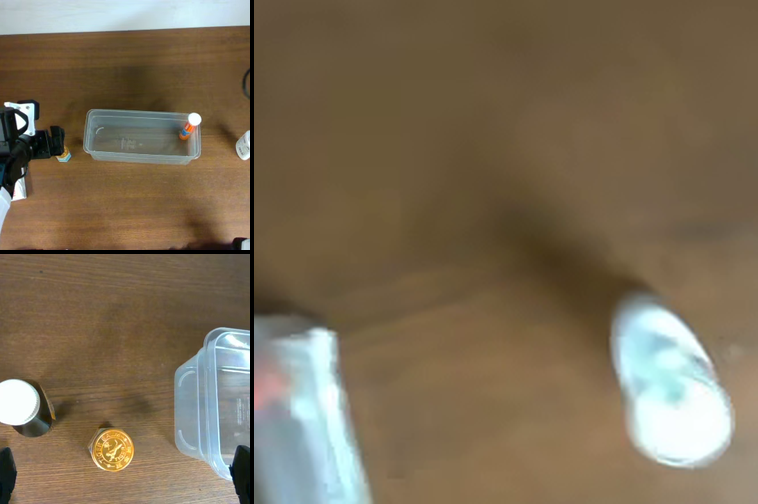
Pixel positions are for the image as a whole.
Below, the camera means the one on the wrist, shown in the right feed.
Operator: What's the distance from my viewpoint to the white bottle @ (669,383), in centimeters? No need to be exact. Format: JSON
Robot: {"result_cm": 23}
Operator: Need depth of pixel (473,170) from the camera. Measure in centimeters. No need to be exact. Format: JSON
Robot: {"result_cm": 37}
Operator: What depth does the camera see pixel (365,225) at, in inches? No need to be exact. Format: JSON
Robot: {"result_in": 15}
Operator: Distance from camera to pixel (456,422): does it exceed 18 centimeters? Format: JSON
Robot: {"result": true}
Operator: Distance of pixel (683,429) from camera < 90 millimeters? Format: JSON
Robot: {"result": false}
